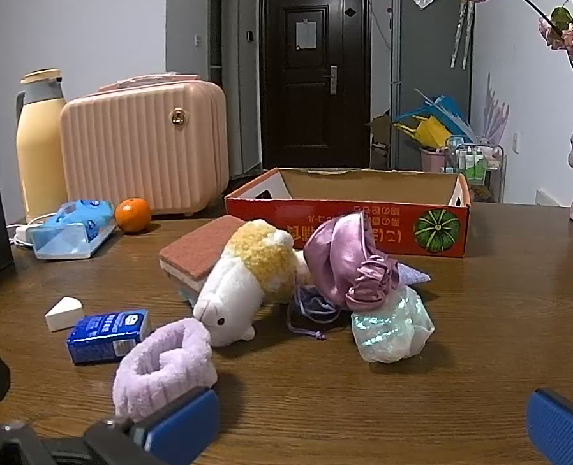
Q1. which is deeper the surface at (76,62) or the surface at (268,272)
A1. surface at (76,62)

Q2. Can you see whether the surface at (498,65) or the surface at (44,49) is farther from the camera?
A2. surface at (44,49)

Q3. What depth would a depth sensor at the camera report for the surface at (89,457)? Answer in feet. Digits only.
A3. 0.3

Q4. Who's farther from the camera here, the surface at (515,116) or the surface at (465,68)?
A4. surface at (465,68)

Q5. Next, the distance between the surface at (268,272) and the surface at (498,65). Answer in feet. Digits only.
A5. 7.8

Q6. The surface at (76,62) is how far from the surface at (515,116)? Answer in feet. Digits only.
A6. 9.3

